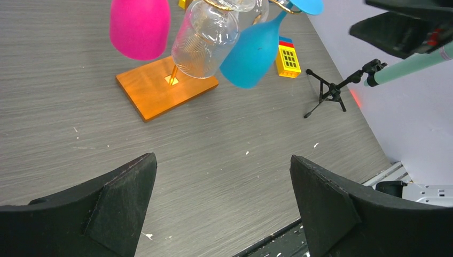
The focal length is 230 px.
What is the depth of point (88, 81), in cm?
48.6
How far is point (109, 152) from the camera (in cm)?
44.9
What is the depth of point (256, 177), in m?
0.553
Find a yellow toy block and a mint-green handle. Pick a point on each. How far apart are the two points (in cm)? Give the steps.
Yellow toy block: at (288, 59), depth: about 72.1 cm
Mint-green handle: at (411, 67), depth: about 48.2 cm
Gap in the image plane: about 21.5 cm
Depth gap = 72.1 - 48.2 = 23.9 cm
Straight-line distance = sqrt(gap in the image plane^2 + depth gap^2) = sqrt(21.5^2 + 23.9^2) = 32.1 cm
